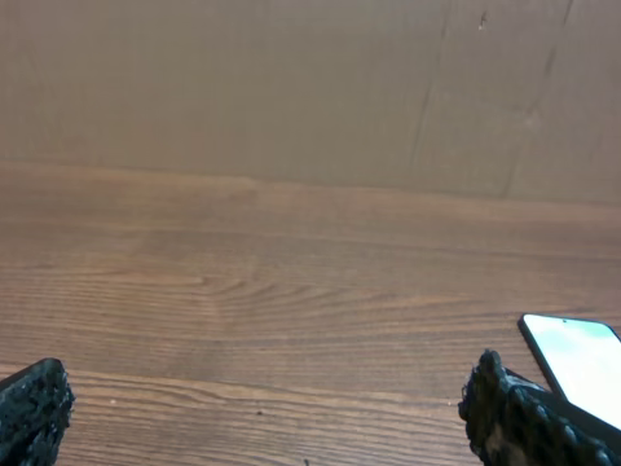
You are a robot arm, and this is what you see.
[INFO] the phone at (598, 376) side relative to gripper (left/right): right
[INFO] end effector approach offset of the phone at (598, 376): 0.165 metres
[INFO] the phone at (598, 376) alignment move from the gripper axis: 0.245 metres to the right; 0.163 metres down
